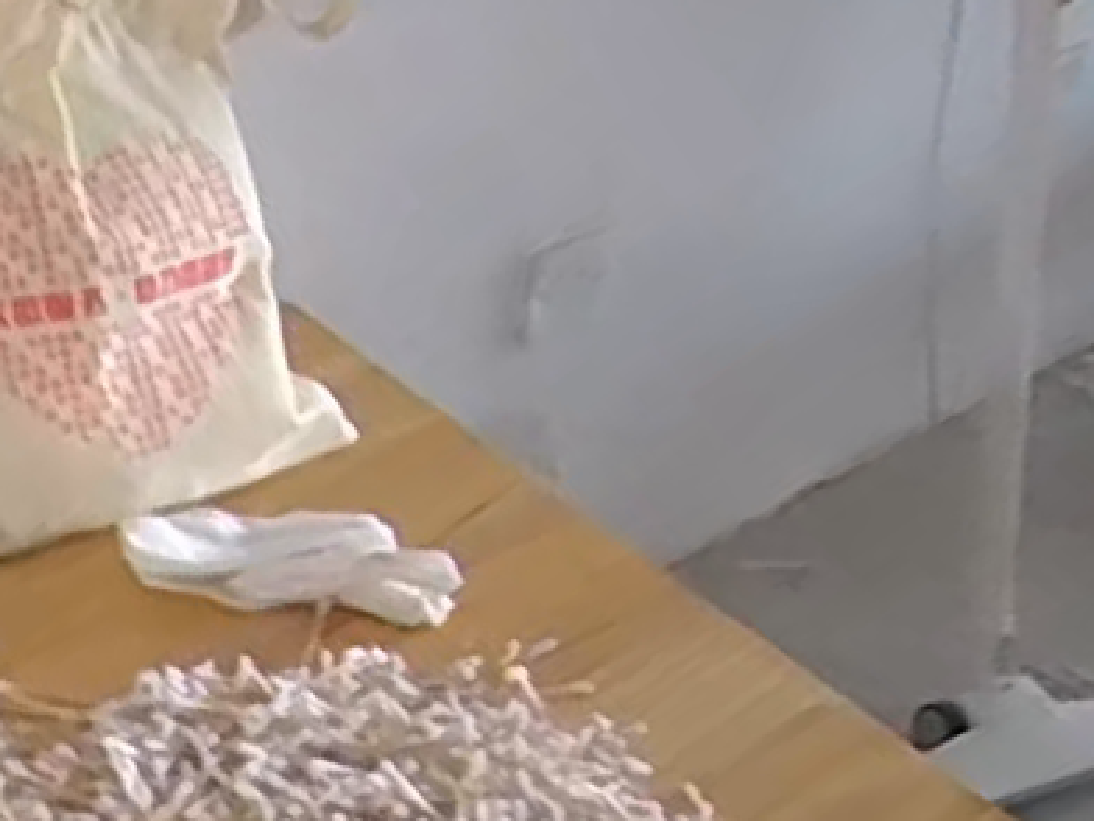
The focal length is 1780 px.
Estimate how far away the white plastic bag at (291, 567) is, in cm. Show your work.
Edges: (119, 539), (462, 577)
Actual size ≈ 19.1 cm
Size in the image = √((462 - 119)² + (577 - 539)²) = 345 px
Distance from the camera = focal length · actual size / size in the image = 1780 · 19.1 / 345 = 98.5 cm
